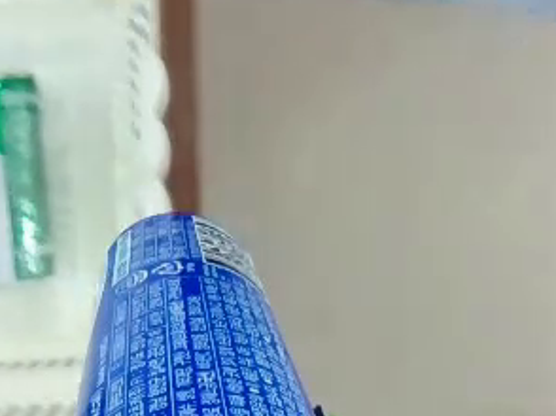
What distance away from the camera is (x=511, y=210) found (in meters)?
0.58

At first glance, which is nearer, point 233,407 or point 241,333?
point 233,407

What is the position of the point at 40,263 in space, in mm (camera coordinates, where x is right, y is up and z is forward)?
(-151, -34, 417)

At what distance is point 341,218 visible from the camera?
0.53m

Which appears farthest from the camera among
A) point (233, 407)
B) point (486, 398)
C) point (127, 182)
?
point (486, 398)

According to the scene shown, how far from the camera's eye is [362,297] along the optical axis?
537 millimetres

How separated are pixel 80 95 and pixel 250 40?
13.0cm

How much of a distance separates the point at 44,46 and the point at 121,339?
357 mm

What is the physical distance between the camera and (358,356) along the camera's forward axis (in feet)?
1.77

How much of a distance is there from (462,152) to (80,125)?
1.012 feet

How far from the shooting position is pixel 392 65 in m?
0.54

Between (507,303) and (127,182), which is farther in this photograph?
(507,303)

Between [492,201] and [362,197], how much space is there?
0.13 metres

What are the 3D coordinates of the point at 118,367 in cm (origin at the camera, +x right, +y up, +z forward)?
(-3.2, -3.2, 13.3)

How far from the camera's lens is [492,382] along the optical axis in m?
0.59

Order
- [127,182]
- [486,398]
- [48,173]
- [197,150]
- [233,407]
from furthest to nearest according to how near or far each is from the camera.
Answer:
[486,398] > [48,173] > [127,182] > [197,150] > [233,407]

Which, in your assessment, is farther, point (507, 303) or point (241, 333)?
point (507, 303)

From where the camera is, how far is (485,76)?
0.57 metres

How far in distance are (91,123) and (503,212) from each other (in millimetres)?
353

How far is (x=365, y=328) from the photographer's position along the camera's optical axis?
0.54m

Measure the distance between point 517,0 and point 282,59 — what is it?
1450 mm

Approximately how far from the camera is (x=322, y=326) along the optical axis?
52.7 centimetres

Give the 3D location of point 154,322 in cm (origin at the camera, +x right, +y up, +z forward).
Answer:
(-2.7, -2.5, 14.5)
